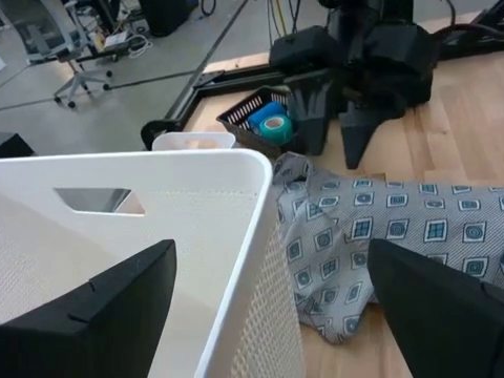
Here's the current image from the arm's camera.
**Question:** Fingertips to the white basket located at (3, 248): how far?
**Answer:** Around 0.302 m to the white basket located at (3, 248).

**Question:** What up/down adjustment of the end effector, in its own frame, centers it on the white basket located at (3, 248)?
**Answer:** The up/down offset of the white basket located at (3, 248) from the tool axis, in the gripper's own frame, is 0.097 m down.

